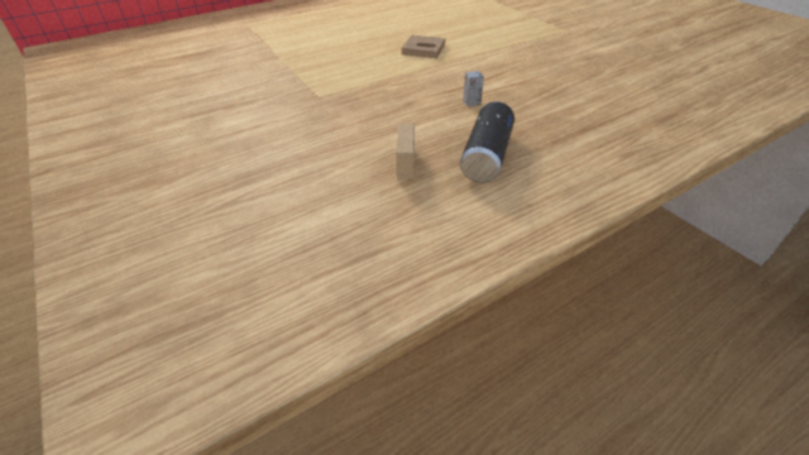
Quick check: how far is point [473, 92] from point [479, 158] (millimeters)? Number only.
211
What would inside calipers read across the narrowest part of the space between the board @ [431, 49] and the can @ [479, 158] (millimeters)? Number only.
275
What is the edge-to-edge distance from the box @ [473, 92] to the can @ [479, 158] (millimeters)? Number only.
75
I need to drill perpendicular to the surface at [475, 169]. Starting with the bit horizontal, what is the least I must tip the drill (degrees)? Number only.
0
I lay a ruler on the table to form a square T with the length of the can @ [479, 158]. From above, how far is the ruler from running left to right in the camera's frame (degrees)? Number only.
19
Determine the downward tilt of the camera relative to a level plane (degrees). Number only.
43
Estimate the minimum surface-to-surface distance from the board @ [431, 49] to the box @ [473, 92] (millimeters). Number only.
180
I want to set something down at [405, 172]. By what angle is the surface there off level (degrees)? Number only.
90
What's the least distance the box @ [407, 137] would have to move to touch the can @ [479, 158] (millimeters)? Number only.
60
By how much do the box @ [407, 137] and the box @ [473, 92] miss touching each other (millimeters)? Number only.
155
